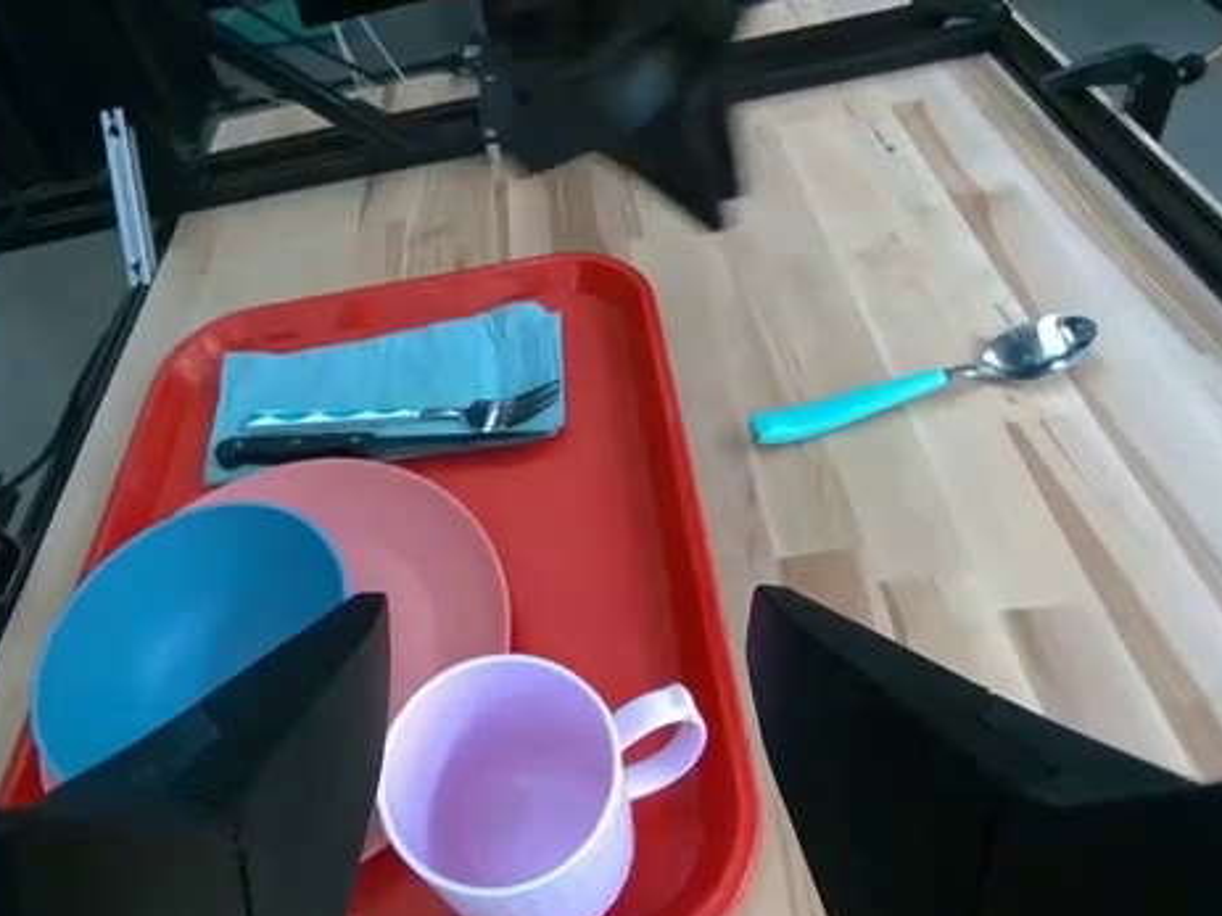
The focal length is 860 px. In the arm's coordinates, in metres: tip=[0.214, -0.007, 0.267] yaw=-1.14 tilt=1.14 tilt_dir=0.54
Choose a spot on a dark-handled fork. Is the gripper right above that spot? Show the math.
Dark-handled fork: at (378, 421)
Where the gripper would land: below the image
Gap right in the image ~ -0.140 m
Gap up in the image ~ 0.336 m
Image right, in the arm's axes = (cos(yaw), sin(yaw)) = (cos(-1.14), sin(-1.14)) = (0.418, -0.909)
Image up, in the arm's axes = (-sin(yaw), cos(yaw)) = (0.909, 0.418)
Move = gap right * image right + gap up * image up = -0.140 * (0.418, -0.909) + 0.336 * (0.909, 0.418) = (0.247, 0.268) m
Goal = tip + move = (0.214, -0.007) + (0.247, 0.268) = (0.461, 0.261) m
Length of the move = sqrt(0.247**2 + 0.268**2) = 0.364 m
Lined up (within 0.02 m)? 0.364 >= 0.02, so no
